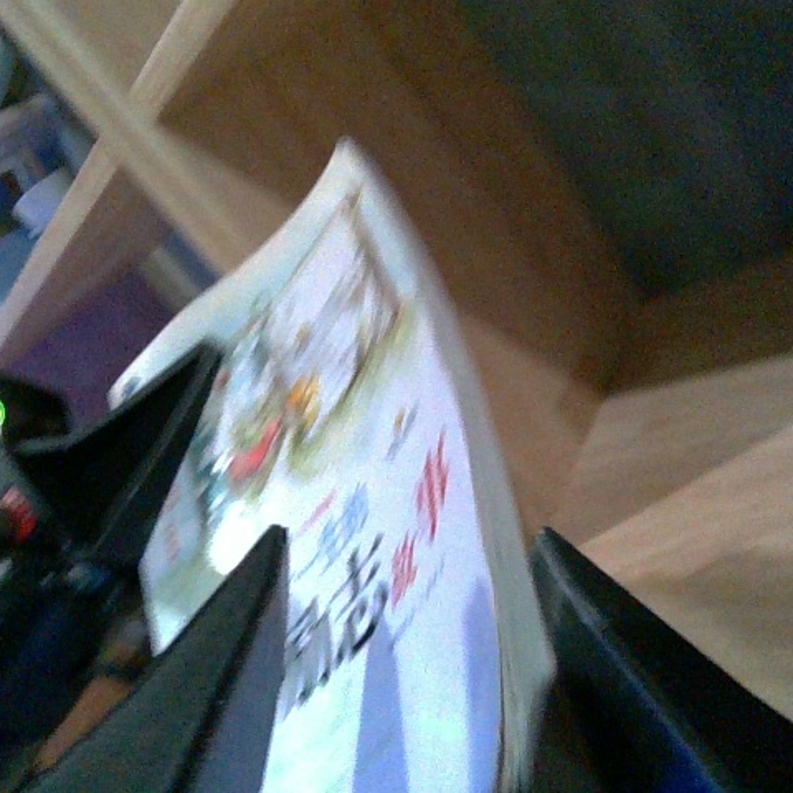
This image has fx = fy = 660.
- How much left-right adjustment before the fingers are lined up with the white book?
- Left by 0.4 cm
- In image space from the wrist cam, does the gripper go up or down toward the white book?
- Down
